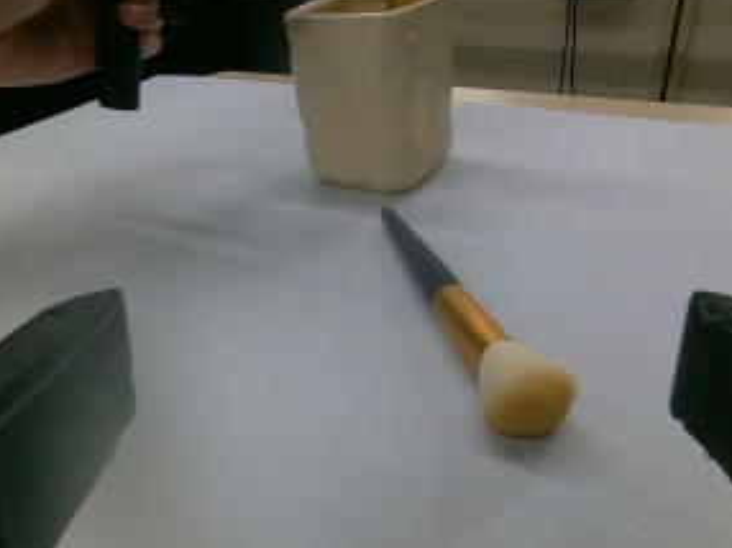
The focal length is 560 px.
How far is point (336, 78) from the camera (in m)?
0.320
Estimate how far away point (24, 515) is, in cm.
6.1
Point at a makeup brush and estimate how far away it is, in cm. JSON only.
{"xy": [525, 382], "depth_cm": 17.9}
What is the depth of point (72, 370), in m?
0.070
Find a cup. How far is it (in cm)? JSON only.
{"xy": [372, 52], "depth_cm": 30.0}
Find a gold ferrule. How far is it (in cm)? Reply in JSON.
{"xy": [472, 329], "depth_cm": 21.6}
